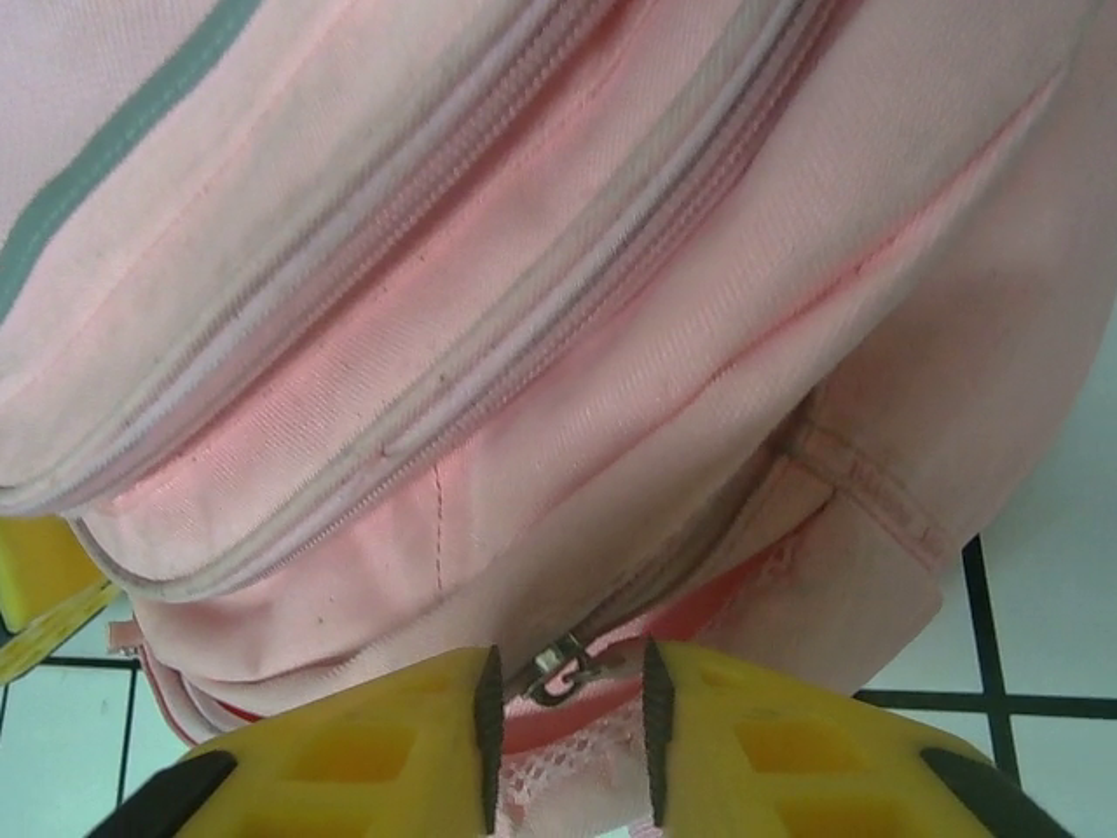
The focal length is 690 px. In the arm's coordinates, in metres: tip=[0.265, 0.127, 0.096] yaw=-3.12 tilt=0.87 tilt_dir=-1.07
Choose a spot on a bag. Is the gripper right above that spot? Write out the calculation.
Bag: at (552, 330)
Where the gripper would land: (641, 669)
Gap right in the image ≈ 0.001 m
Gap up in the image ≈ 0.049 m
Image right, in the arm's axes = (cos(yaw), sin(yaw)) = (cos(-3.12), sin(-3.12)) = (-1.000, -0.022)
Image up, in the arm's axes = (-sin(yaw), cos(yaw)) = (0.022, -1.000)
Move = gap right · image right + gap up · image up = 0.001 · (-1.000, -0.022) + 0.049 · (0.022, -1.000) = (0.000, -0.049) m
Target = tip + move = (0.265, 0.127) + (0.000, -0.049) = (0.265, 0.078) m
Length of the move = √(0.000² + (-0.049)²) = 0.049 m
Lined up (within 0.02 m)? 0.049 ≥ 0.02, so no
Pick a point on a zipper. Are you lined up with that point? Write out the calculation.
Zipper: at (397, 191)
Where the gripper would land: (641, 669)
Gap right in the image ≈ -0.017 m
Gap up in the image ≈ 0.069 m
Image right, in the arm's axes = (cos(yaw), sin(yaw)) = (cos(-3.12), sin(-3.12)) = (-1.000, -0.022)
Image up, in the arm's axes = (-sin(yaw), cos(yaw)) = (0.022, -1.000)
Move = gap right · image right + gap up · image up = -0.017 · (-1.000, -0.022) + 0.069 · (0.022, -1.000) = (0.019, -0.069) m
Target = tip + move = (0.265, 0.127) + (0.019, -0.069) = (0.284, 0.058) m
Length of the move = √(0.019² + (-0.069)²) = 0.072 m
Lined up (within 0.02 m)? 0.072 ≥ 0.02, so no
